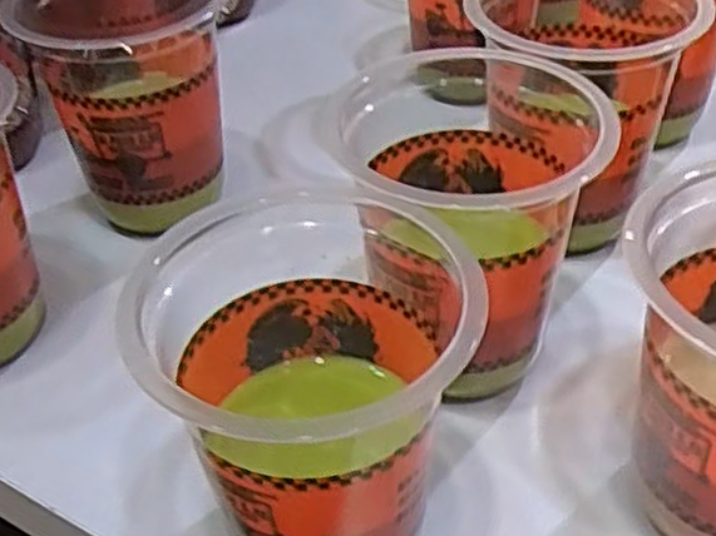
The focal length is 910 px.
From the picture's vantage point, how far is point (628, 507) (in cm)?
29.8

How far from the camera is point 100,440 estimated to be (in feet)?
1.089

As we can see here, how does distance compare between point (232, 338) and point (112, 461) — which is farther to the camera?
point (112, 461)

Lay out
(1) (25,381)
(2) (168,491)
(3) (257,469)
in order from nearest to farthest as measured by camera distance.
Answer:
(3) (257,469)
(2) (168,491)
(1) (25,381)

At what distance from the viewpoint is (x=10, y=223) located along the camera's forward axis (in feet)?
1.102

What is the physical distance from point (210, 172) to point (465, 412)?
0.165 m

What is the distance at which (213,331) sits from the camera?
0.268 m

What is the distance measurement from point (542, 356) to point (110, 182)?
0.197 metres

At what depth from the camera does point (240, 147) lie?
46.4 centimetres

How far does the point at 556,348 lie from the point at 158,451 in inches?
6.08

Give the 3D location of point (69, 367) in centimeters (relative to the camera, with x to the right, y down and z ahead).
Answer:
(-11.3, 3.9, 35.6)

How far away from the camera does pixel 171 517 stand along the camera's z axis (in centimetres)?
30.3

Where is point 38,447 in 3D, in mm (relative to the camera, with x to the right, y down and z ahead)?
(-117, 66, 331)

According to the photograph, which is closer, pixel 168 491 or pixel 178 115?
pixel 168 491

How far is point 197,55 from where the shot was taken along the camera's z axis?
378 millimetres

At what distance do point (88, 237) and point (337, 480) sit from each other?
0.799 feet

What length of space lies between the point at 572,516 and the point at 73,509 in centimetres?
16.8

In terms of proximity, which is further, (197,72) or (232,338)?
(197,72)

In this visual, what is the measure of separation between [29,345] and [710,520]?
0.260 m

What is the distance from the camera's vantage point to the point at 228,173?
1.436 feet

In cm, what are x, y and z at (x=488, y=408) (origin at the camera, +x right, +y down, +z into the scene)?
(4.8, 5.2, 33.4)

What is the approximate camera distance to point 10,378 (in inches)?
13.99

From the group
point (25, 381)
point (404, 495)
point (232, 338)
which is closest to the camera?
point (404, 495)
